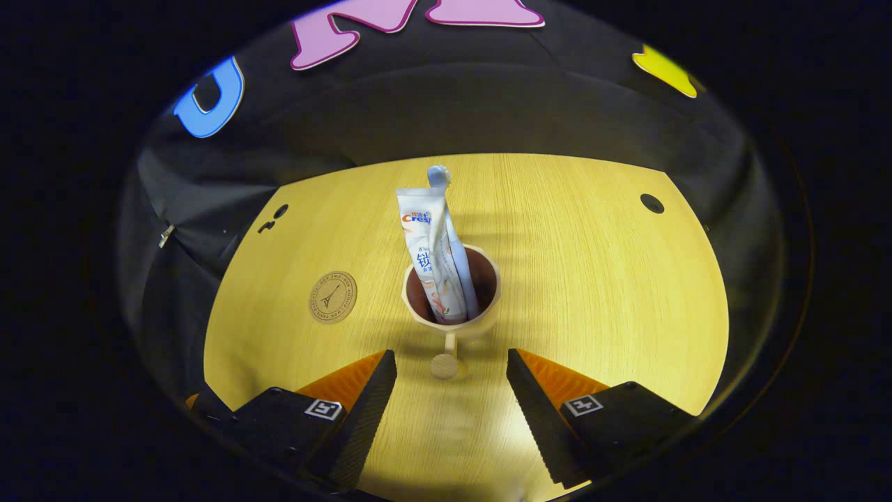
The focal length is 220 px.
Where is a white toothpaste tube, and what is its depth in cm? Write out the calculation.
Location: (428, 251)
Endpoints: (412, 259), (451, 252)
Span in the image = sqrt((451 - 412)^2 + (259 - 252)^2) = 40 px
Real span: about 3.0 cm
Depth = focal length * real span / span in the image = 220 * 3.0 / 40 = 16.5 cm
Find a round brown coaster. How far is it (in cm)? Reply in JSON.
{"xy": [332, 297], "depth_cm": 29.8}
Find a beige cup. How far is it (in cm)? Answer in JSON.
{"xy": [486, 312], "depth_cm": 15.0}
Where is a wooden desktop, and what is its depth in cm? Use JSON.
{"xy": [592, 279], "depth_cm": 23.6}
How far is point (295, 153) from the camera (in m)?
0.374
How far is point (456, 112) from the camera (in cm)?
29.6
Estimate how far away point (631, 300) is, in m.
0.206
